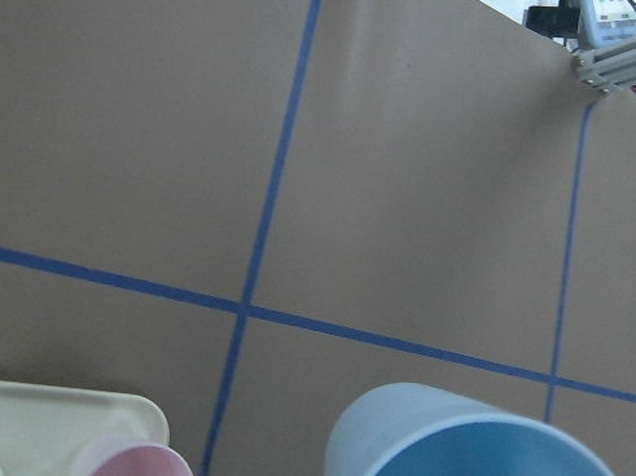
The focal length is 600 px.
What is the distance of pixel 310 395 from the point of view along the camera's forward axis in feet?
1.937

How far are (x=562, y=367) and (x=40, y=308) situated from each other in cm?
65.4

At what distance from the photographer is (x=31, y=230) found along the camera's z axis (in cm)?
44.2

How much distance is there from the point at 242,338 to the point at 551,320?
0.454 meters

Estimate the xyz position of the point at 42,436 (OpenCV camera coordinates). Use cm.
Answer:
(-20.8, 15.0, 44.7)

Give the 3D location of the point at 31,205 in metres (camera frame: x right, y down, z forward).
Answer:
(-0.214, -0.025, 0.442)

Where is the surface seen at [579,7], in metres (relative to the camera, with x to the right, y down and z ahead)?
(0.403, -0.357, 0.942)

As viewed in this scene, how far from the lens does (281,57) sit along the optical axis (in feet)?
1.847

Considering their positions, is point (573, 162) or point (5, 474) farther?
point (573, 162)

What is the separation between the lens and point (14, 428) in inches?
17.20

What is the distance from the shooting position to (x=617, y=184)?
34.60 inches

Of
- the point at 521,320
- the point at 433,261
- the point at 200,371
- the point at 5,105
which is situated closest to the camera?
the point at 5,105

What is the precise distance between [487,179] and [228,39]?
36.0cm

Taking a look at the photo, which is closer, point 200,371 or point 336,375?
point 200,371

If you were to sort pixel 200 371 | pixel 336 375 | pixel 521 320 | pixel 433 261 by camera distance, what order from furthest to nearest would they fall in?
pixel 521 320 > pixel 433 261 > pixel 336 375 > pixel 200 371

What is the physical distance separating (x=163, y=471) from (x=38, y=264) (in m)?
0.181

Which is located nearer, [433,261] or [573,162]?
[433,261]

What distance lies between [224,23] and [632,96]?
634 millimetres

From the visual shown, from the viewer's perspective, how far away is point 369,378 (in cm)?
63.2

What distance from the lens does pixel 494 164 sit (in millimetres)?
734

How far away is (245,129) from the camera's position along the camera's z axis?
543mm

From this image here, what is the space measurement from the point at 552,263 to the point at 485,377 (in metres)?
0.186

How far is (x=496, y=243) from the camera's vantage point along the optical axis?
740 millimetres
